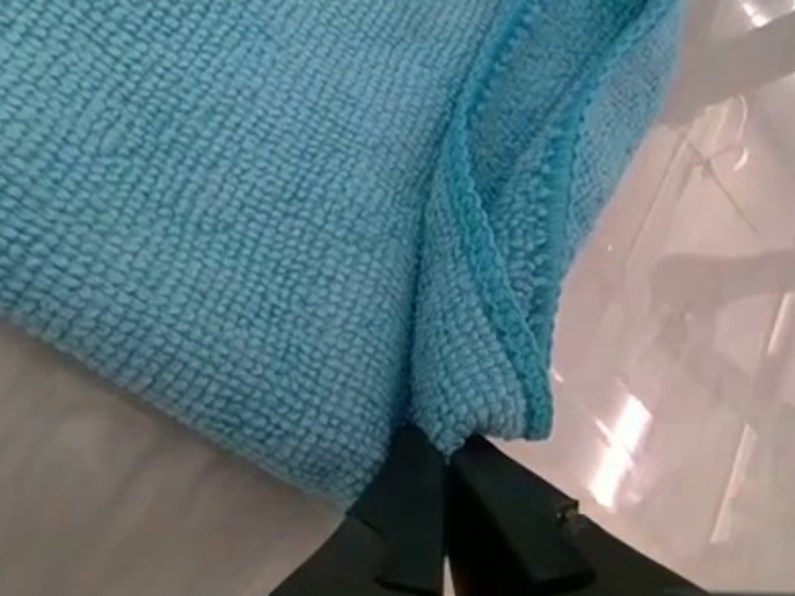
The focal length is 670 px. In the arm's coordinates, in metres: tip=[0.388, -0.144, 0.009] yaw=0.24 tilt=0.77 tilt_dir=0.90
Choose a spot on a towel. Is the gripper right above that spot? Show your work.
Towel: at (203, 199)
Going straight down, the gripper lands at: (391, 459)
Error right in the picture ≈ -0.036 m
Error up in the picture ≈ 0.041 m
Picture right, in the arm's axes = (cos(yaw), sin(yaw)) = (cos(0.24), sin(0.24)) = (0.971, 0.238)
Picture up, in the arm's axes = (-sin(yaw), cos(yaw)) = (-0.238, 0.971)
Move = error right × picture right + error up × picture up = -0.036 × (0.971, 0.238) + 0.041 × (-0.238, 0.971) = (-0.045, 0.031) m
Goal = tip + move = (0.388, -0.144) + (-0.045, 0.031) = (0.343, -0.113) m
Distance to move = √((-0.045)² + 0.031²) = 0.055 m
Lined up (within 0.02 m)? 0.055 ≥ 0.02, so no
